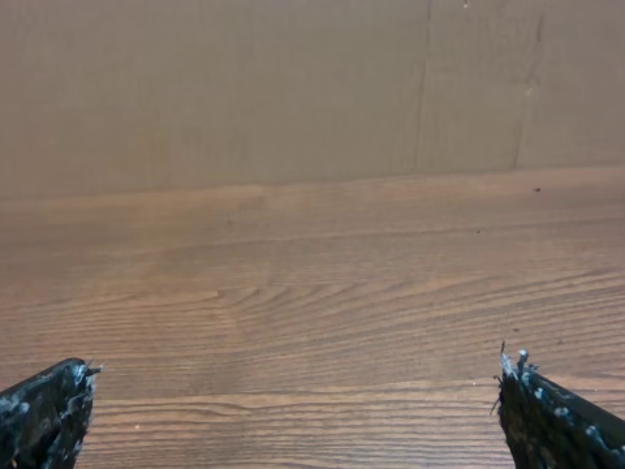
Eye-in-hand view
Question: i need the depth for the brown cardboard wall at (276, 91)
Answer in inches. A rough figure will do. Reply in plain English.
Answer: From the viewpoint of this photo, the brown cardboard wall at (276, 91) is 22 inches away.

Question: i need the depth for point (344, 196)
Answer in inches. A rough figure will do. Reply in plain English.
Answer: From the viewpoint of this photo, point (344, 196) is 23 inches away.

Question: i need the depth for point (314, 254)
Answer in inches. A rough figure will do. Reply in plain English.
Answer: From the viewpoint of this photo, point (314, 254) is 18 inches away.

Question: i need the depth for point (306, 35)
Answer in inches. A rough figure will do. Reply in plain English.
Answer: From the viewpoint of this photo, point (306, 35) is 21 inches away.

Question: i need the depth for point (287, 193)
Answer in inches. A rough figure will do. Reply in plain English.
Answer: From the viewpoint of this photo, point (287, 193) is 23 inches away.

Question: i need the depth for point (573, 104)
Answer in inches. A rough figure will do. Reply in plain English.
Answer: From the viewpoint of this photo, point (573, 104) is 23 inches away.

